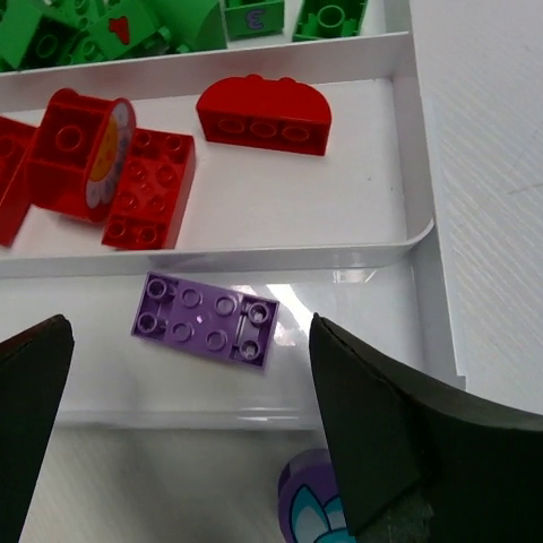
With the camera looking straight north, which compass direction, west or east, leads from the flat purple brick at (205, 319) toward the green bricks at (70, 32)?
west
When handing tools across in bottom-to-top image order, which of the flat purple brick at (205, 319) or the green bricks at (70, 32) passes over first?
the flat purple brick
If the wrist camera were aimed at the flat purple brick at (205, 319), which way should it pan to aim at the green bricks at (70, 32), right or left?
left
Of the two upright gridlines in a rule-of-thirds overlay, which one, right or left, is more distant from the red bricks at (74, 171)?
right
